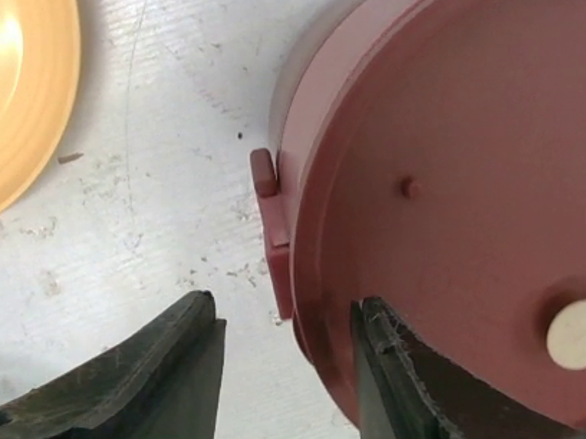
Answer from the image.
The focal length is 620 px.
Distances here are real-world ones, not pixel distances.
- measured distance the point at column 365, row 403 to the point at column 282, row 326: 23 cm.
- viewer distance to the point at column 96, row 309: 34 cm.
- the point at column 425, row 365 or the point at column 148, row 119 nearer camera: The point at column 425, row 365.
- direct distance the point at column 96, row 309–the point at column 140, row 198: 7 cm.
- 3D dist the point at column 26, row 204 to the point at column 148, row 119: 8 cm.
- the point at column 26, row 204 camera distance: 31 cm.
